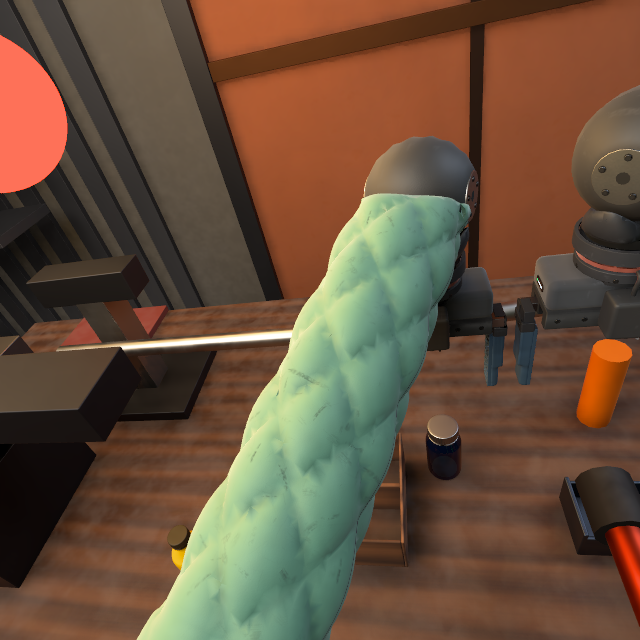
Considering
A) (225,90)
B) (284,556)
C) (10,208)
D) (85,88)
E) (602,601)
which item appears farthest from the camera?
(10,208)

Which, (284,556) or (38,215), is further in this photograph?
(38,215)

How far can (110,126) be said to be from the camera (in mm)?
1712

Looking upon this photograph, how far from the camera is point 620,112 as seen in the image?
0.273 metres

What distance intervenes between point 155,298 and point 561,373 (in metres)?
1.980

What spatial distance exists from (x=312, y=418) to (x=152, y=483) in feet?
2.241

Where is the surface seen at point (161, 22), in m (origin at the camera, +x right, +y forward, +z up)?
(-0.545, 1.490, 1.023)

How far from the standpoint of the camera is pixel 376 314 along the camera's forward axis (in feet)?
0.824

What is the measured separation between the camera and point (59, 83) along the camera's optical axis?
165.9 centimetres

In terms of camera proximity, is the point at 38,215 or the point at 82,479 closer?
the point at 82,479

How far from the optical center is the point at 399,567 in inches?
23.45

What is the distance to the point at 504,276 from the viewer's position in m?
1.856

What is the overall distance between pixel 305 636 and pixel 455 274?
27.3 centimetres

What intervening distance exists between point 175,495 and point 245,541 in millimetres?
632

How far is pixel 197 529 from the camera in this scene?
0.727 ft

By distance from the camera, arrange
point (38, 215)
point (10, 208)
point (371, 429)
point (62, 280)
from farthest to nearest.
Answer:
1. point (10, 208)
2. point (38, 215)
3. point (62, 280)
4. point (371, 429)

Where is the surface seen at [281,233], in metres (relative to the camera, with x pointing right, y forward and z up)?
(-0.164, 1.850, 0.369)

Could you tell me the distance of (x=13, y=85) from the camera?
0.569 metres

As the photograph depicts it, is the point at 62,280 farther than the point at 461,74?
No

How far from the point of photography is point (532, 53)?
52.74 inches

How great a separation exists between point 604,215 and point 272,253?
1686 mm

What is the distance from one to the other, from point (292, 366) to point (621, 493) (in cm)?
41.1

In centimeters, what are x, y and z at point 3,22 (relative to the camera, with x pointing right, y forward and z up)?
(-111.0, 152.1, 104.4)
